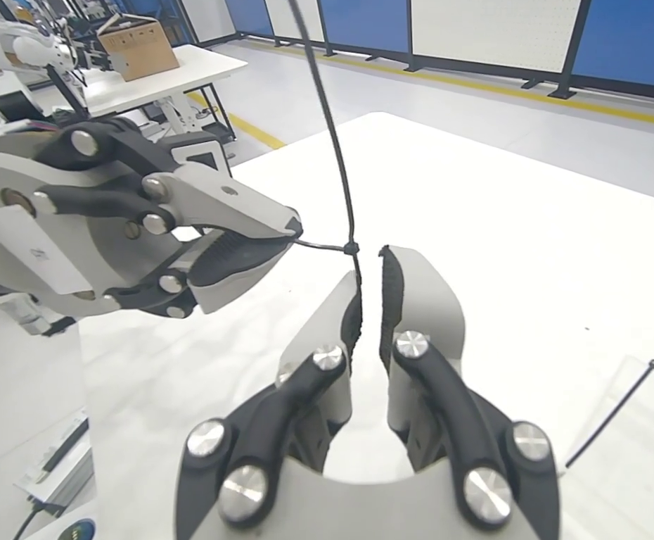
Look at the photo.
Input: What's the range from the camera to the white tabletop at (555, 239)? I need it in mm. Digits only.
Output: 305
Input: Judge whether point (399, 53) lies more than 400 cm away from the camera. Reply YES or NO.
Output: NO
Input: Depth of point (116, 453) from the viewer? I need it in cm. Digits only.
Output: 26.5
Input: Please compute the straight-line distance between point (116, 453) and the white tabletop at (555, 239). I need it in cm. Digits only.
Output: 44.3
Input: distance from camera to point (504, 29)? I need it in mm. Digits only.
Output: 2027
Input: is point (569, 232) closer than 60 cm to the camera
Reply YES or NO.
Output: YES
